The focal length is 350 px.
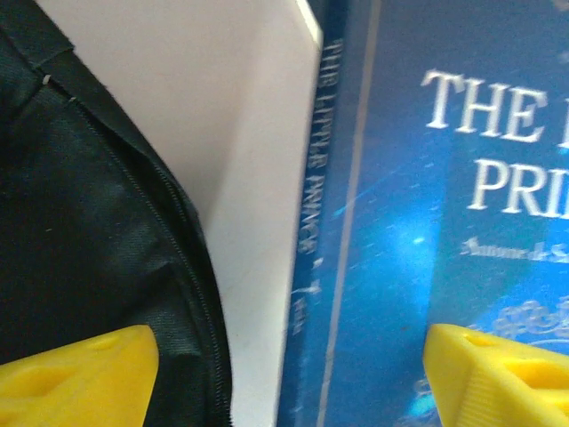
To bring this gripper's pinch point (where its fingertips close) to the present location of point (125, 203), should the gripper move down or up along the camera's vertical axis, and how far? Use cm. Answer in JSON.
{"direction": "up", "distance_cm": 3.9}

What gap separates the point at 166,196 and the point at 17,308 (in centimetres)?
7.0

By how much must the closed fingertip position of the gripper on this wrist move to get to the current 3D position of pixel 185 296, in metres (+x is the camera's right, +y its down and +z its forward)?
(-0.046, 0.003, 0.063)

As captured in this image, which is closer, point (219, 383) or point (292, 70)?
point (219, 383)

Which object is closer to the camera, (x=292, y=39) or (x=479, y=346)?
(x=479, y=346)

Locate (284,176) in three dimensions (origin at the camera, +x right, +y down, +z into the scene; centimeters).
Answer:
(0.0, -3.2, 30.4)

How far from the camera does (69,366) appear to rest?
7.2cm

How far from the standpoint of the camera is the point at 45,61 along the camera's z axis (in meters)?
0.13

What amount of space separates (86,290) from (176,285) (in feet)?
0.12

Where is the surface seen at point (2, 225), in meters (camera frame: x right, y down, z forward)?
(-0.108, 0.005, 0.132)

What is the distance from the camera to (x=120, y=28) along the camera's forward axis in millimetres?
225

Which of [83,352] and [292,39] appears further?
[292,39]

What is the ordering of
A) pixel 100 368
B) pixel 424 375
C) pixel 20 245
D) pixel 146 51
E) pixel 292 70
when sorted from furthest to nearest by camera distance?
pixel 292 70
pixel 146 51
pixel 20 245
pixel 424 375
pixel 100 368

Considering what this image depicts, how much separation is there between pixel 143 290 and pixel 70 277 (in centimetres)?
2.9

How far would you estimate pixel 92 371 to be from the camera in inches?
2.71

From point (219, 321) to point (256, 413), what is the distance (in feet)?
0.42

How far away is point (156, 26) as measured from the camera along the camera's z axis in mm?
243

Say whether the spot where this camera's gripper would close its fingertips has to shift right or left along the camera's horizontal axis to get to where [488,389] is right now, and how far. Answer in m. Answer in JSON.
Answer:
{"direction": "right", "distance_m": 0.037}

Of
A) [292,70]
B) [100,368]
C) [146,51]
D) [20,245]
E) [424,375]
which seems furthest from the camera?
[292,70]

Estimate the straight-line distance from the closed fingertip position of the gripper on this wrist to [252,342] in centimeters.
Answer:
17.7

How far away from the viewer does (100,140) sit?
0.467ft

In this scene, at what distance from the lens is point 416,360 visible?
0.316 ft

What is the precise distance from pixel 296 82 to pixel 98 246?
0.817ft

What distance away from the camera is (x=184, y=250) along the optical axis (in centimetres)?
15.6

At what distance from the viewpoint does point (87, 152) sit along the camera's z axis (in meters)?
0.14

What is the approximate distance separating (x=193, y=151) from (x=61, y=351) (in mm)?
187

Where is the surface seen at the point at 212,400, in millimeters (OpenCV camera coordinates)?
(-33, 86, 158)
